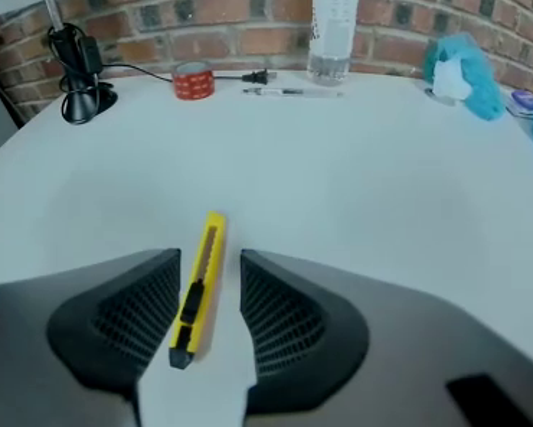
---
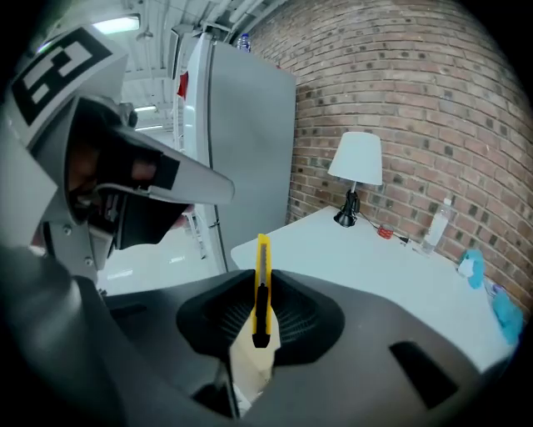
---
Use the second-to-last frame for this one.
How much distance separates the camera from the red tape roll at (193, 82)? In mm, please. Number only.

244

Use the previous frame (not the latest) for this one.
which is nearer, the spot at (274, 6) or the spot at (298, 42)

spot at (274, 6)

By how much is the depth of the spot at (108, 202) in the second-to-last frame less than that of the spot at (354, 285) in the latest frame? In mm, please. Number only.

70

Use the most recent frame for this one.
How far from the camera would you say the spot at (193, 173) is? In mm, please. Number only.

76

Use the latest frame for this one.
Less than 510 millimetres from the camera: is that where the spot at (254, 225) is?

no

